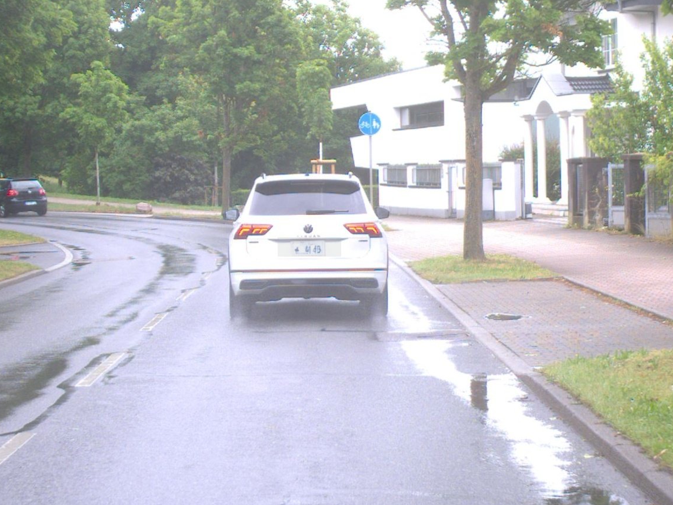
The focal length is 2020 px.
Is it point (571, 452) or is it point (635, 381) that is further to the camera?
point (635, 381)

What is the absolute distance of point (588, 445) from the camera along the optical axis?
493 inches

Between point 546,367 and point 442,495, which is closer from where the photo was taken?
point 442,495

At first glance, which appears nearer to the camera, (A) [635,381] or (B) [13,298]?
(A) [635,381]

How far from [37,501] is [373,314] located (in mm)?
11613

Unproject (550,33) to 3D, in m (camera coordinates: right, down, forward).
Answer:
(3.18, -3.23, 29.92)

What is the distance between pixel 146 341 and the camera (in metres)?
20.9

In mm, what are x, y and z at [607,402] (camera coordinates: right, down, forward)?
(1811, 999, 13511)

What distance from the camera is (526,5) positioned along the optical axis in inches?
1150

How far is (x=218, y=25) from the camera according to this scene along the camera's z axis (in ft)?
217

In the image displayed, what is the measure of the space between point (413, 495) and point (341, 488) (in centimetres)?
39

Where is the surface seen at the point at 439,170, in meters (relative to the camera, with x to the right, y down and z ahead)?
(3.87, -3.03, 75.35)

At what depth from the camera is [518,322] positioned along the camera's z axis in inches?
895

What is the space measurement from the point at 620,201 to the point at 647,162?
147 inches

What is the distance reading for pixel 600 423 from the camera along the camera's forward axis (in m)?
12.8

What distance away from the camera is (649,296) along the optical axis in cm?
2536

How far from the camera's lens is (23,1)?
112ft

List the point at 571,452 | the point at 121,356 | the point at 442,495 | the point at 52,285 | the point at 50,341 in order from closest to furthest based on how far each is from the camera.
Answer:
the point at 442,495, the point at 571,452, the point at 121,356, the point at 50,341, the point at 52,285

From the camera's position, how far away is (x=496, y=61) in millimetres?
32523

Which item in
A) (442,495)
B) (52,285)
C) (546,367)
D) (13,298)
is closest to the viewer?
(442,495)

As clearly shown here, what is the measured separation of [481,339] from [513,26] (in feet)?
33.8

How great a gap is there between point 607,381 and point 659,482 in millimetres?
4320

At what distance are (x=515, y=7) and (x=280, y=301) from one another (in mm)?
11214
